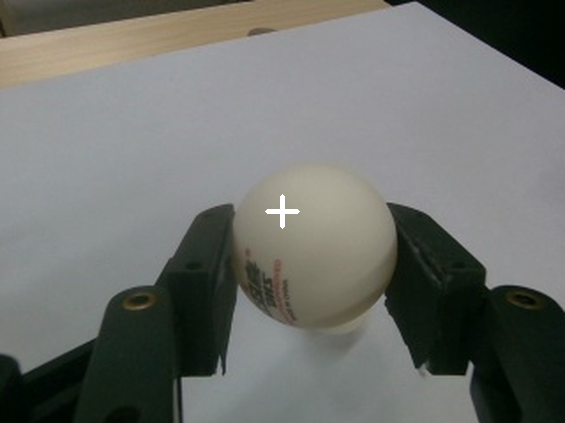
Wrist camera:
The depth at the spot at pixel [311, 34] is four hundred thirteen millimetres.
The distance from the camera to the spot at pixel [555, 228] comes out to two hundred ninety-eight millimetres.
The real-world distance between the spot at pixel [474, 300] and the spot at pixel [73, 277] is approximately one hundred eighty-seven millimetres.
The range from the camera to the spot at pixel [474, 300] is seventy millimetres.
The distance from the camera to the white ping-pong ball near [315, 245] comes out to sixty-five millimetres.
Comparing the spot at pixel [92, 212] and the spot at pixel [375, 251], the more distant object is the spot at pixel [92, 212].
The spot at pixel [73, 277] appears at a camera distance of one hundred ninety-two millimetres.
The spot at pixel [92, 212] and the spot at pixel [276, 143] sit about one hundred thirty-seven millimetres from each other.
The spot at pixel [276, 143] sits two hundred eighty-nine millimetres from the camera.
